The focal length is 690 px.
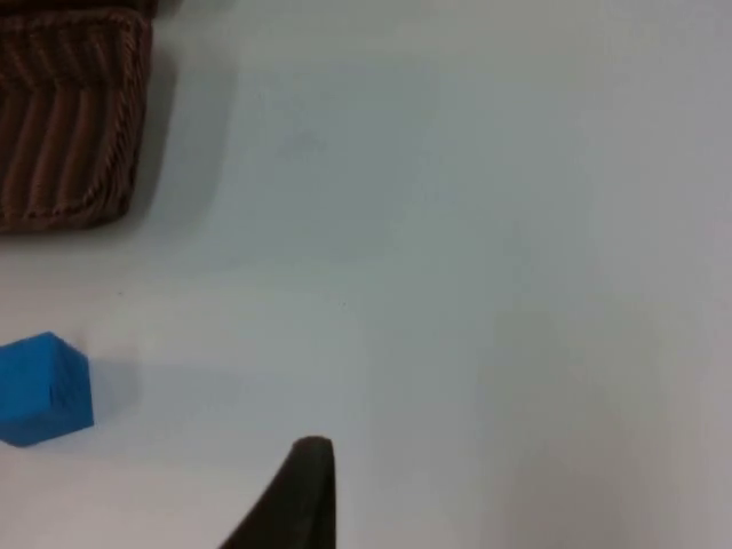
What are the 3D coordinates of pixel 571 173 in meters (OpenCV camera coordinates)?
(0.145, -0.085, 0.491)

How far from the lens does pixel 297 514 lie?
0.286 ft

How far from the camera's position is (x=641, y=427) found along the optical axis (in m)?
0.405

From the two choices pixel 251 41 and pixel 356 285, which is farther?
pixel 251 41

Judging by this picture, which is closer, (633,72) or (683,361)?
(683,361)

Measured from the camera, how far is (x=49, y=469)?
0.441m

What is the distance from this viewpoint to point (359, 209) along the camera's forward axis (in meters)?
0.499

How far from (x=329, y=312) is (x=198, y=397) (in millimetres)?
101

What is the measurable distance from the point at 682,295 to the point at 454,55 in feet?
0.844

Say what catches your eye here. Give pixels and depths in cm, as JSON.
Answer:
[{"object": "blue cube", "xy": [45, 390], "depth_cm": 41.4}]

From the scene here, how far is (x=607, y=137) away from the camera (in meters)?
0.500

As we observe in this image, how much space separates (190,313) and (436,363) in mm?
172

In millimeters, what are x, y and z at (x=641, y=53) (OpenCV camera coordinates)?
(209, -183, 533)

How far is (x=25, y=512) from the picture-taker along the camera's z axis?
1.413 ft

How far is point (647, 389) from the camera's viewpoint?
414 millimetres

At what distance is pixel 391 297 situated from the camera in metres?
0.464

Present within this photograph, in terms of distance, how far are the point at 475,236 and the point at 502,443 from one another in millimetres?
144

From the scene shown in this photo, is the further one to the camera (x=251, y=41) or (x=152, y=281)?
(x=251, y=41)
